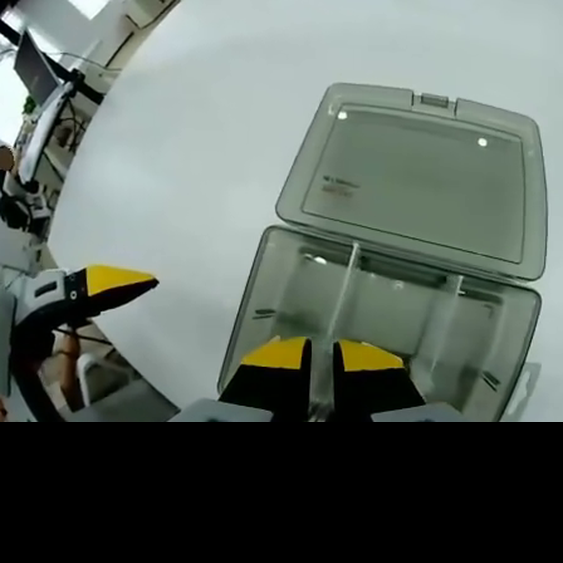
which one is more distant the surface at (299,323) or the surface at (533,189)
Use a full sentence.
Of the surface at (299,323) and the surface at (533,189), the more remote from the camera is the surface at (299,323).
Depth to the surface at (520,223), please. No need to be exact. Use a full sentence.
The distance between the lens and the surface at (520,223) is 11 cm.
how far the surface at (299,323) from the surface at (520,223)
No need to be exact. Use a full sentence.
The direct distance between the surface at (299,323) and the surface at (520,223) works out to 16 cm.
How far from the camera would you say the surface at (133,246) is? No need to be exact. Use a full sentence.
The surface at (133,246) appears at a camera distance of 28 cm.
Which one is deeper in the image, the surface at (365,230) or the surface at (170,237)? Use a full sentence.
Of the surface at (170,237) and the surface at (365,230), the more distant from the viewpoint is the surface at (170,237).
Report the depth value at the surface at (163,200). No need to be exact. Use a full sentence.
The surface at (163,200) is at a depth of 28 cm.
